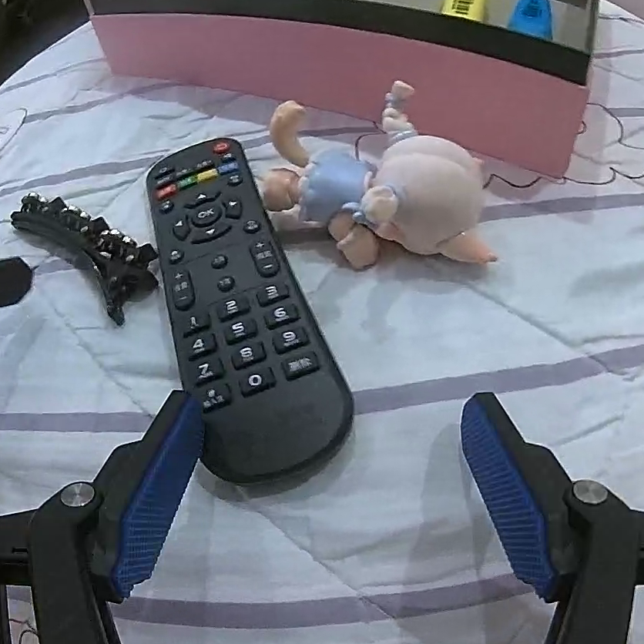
Set the gripper width for the black remote: how wide is it? (Unit: cm) Digits only. Answer: 4.1
what is distance of the black remote to the camera
(Unit: cm) Digits only. Answer: 12.9
